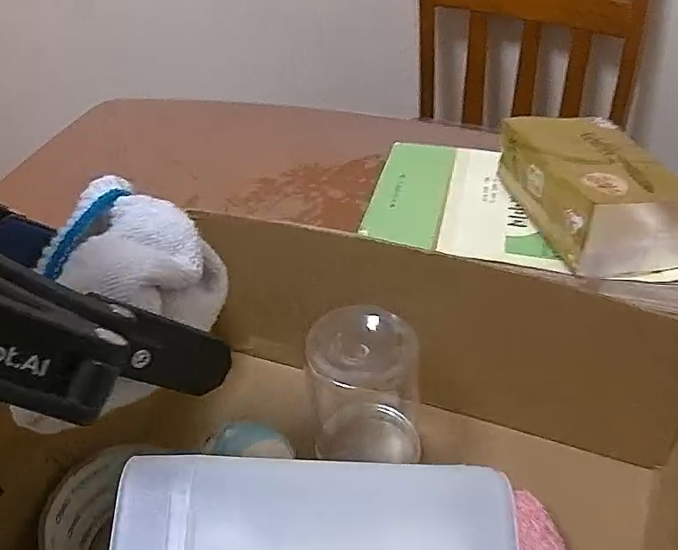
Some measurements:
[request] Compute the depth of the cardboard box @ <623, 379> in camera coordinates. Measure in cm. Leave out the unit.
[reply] 27.5
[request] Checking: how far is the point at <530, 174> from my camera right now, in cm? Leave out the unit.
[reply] 41.8
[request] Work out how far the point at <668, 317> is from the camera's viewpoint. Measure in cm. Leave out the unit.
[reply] 24.6
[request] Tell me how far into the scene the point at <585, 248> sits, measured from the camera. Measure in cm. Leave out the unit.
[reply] 37.2
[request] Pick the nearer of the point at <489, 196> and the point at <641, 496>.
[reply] point at <641, 496>
